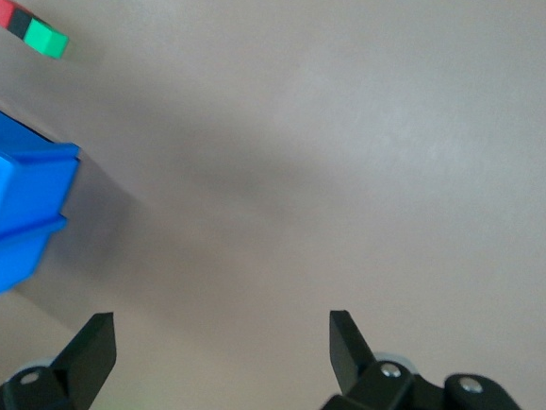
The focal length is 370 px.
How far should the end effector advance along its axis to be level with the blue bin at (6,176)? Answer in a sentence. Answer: To be level with the blue bin at (6,176), the gripper must still advance 26.1 cm.
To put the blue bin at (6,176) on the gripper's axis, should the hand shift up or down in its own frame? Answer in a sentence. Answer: For pointing at the blue bin at (6,176), the required vertical shift in the gripper's frame is up.
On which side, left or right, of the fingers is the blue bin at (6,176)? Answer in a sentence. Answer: Compared with the jaws, the blue bin at (6,176) is off to the left.
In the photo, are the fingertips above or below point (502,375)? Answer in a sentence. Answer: The fingertips appear above point (502,375) in the photo.
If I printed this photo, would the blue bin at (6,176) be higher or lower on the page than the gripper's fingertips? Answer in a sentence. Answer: In the photo, the blue bin at (6,176) appears higher than the gripper's fingertips.
